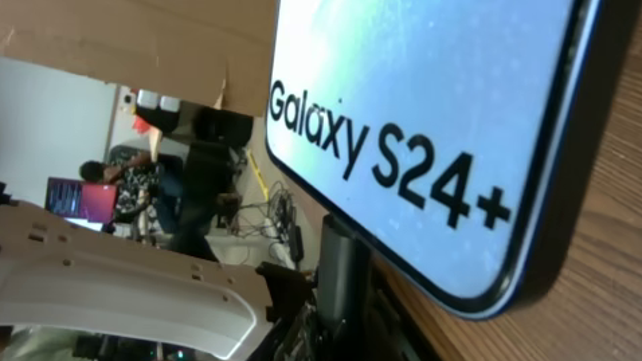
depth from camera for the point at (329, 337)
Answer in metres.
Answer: Approximately 0.076 m.
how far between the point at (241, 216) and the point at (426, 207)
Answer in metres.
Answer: approx 3.305 m
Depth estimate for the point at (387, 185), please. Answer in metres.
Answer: 0.071 m from the camera.
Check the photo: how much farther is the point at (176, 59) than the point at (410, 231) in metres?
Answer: It's 0.709 m deeper.
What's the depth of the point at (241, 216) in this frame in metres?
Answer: Estimated at 3.302 m.
